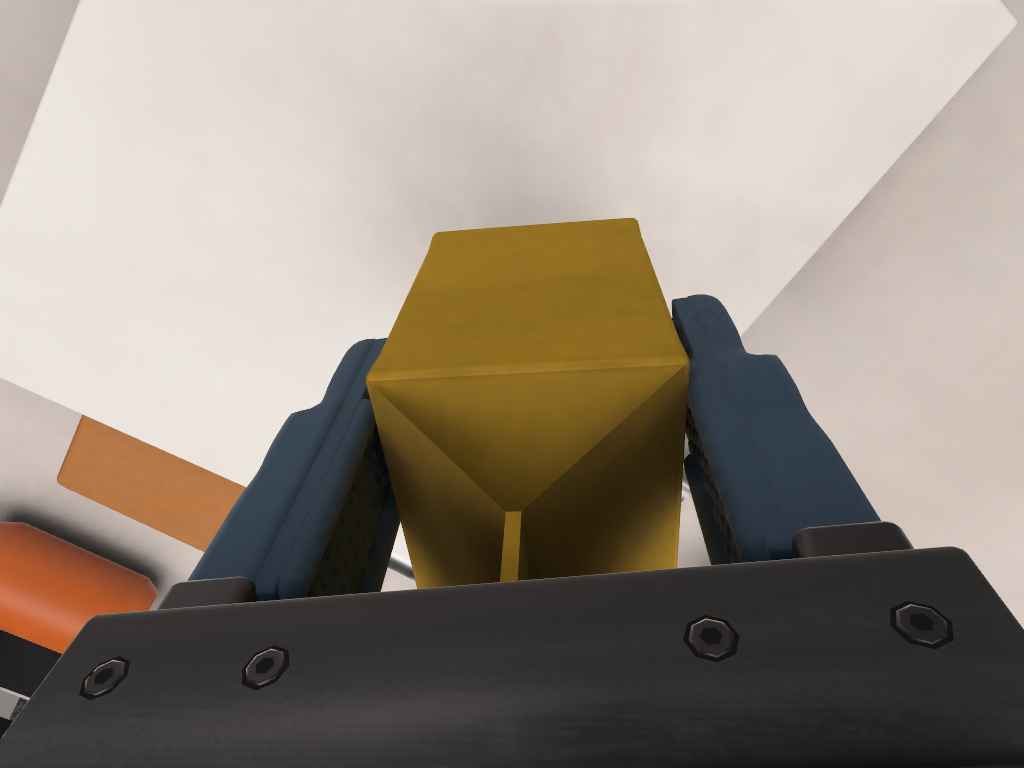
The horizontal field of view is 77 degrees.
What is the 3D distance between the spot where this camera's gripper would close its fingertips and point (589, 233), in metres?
0.043

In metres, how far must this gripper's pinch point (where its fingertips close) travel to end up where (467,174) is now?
0.108

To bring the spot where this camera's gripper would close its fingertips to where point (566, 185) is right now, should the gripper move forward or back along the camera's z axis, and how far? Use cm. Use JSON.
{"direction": "forward", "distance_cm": 8.2}

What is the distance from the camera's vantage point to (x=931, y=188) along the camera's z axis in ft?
0.971

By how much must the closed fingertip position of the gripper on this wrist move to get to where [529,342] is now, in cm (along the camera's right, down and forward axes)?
(-0.2, -0.4, -3.3)

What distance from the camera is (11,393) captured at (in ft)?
1.262

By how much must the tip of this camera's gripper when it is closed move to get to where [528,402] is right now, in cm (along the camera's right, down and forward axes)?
(-0.3, 0.7, -4.4)

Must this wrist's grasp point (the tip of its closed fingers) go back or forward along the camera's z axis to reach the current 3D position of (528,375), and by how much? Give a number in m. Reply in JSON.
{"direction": "back", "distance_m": 0.042}

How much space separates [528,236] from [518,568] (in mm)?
115

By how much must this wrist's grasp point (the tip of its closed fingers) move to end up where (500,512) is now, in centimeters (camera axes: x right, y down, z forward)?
(-0.7, 2.0, -6.9)

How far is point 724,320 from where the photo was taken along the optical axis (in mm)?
128

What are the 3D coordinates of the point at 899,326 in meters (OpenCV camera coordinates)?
(0.202, -0.030, 0.333)

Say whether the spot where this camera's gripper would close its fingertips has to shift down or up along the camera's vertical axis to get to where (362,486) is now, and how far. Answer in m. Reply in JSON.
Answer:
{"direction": "down", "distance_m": 0.023}

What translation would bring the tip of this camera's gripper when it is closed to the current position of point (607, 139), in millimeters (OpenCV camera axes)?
(29, -84, 76)

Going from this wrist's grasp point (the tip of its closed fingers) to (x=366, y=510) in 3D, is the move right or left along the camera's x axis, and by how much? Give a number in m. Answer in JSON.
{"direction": "left", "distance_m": 0.034}

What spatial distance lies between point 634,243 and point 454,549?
0.303 feet

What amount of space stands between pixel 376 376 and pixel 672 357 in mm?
52

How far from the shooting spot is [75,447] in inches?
11.28

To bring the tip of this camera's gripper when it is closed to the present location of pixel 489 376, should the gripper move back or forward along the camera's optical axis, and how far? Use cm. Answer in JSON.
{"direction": "back", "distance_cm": 4.1}

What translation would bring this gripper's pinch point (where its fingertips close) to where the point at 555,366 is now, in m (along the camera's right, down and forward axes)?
(0.002, 0.000, -0.041)
